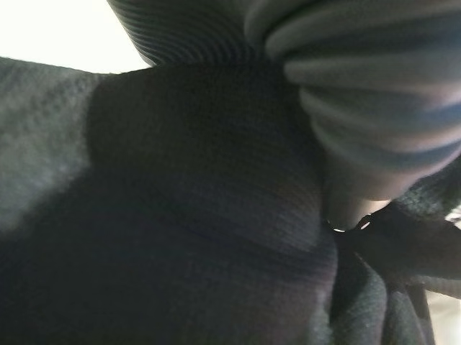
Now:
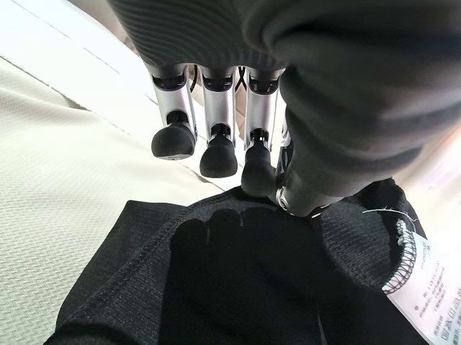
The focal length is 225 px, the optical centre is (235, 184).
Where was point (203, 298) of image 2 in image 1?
moved
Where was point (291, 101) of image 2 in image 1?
on the gripper
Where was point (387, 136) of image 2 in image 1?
on the gripper
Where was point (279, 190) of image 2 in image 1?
moved
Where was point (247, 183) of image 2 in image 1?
moved
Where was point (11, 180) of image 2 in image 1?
out of view
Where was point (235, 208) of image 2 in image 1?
moved
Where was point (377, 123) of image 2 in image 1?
on the gripper
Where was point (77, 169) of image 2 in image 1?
out of view
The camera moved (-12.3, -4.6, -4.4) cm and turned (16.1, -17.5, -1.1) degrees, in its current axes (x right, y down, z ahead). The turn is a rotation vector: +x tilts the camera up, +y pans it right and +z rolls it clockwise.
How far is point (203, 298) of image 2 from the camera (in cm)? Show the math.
In image 1: it moved, so can't triangulate
Depth ≈ 9.7 cm
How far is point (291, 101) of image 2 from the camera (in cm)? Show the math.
In image 1: it moves with the camera, so can't triangulate
Depth ≈ 6.8 cm
